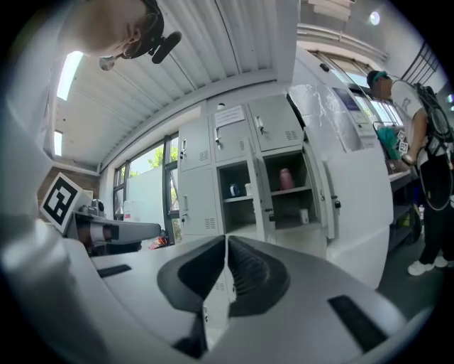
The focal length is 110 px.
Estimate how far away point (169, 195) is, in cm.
168.3
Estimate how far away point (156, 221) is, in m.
1.694
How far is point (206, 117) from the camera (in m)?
0.775
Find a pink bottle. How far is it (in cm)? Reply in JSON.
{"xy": [285, 178], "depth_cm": 61.6}
